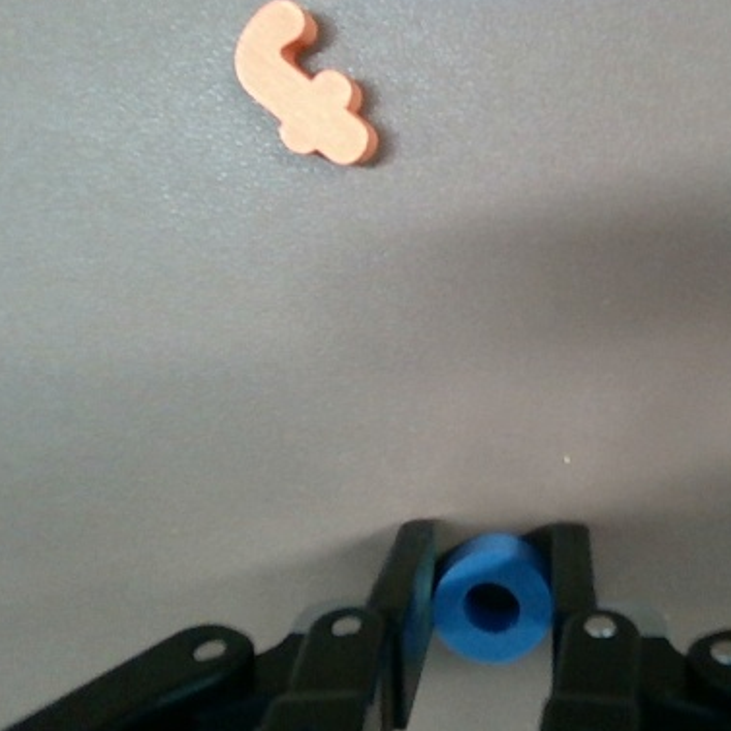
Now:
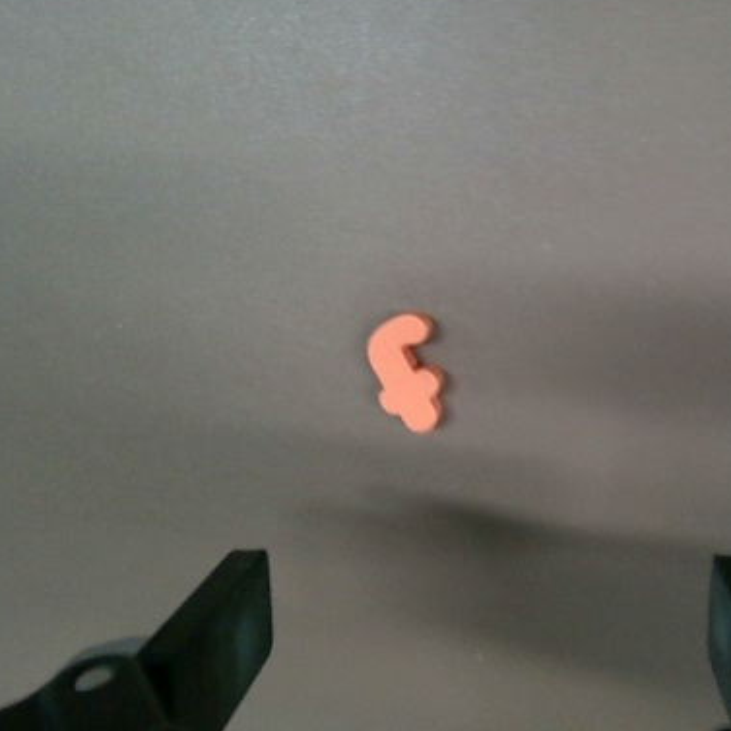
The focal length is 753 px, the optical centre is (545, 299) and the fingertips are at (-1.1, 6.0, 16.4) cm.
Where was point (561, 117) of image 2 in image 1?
out of view
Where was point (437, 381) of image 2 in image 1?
[349, 89]
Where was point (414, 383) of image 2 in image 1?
[316, 95]
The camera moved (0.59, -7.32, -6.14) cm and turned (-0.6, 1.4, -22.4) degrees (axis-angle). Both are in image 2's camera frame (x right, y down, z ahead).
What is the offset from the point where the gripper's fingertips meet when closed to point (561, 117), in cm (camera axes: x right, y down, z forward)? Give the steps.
Match in image 1: out of view, so can't triangulate
Depth by eye ≈ 19.2 cm
Right of the camera = (x - centre x) · depth / focal length = (561 - 545) · 19.2 / 753 = 0.4 cm
Down from the camera = (y - centre y) · depth / focal length = (117 - 299) · 19.2 / 753 = -4.6 cm
From the fingertips = (right, down, depth) - fingertips = (0.4, -4.6, 19.2) - (-1.1, 6.0, 16.4) = (1.5, -10.6, 2.8) cm
Between the fingers? no
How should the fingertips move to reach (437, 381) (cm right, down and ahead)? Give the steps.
Match in image 1: (349, 89)
Lens distortion: small
With the camera's turn undone = (349, 89) rotated by (0.6, -1.4, 22.4) degrees = (426, 17)
Parallax in y = 17 - 381 = -364 px
Pixels from centre = 17 - 299 = -282 px
Depth = (focal length · move down - pixels from centre · move ahead) / parallax = (753 · (-7.32) - (-282) · (-6.14)) / (-364) = (-5511.96 - 1731.48) / (-364) = -7243.44 / (-364) = 19.9 cm
Right of the camera = (x - centre x) · depth / focal length = (437 - 545) · 19.9 / 753 = -2.9 cm
Down from the camera = (y - centre y) · depth / focal length = (381 - 299) · 19.9 / 753 = 2.2 cm
From the fingertips = (right, down, depth) - fingertips = (-2.9, 2.2, 19.9) - (-1.1, 6.0, 16.4) = (-1.8, -3.8, 3.5) cm
Between the fingers? no
